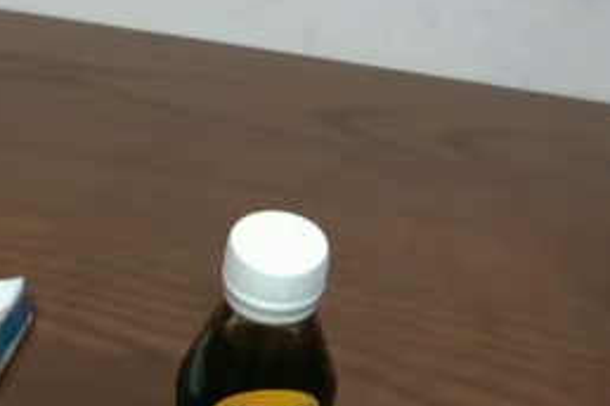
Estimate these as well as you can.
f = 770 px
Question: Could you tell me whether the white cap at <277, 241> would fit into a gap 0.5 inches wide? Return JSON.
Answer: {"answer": false}

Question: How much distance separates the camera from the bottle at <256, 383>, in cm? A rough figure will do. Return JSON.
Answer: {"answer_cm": 23}

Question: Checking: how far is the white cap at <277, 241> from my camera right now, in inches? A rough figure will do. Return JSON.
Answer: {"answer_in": 9}

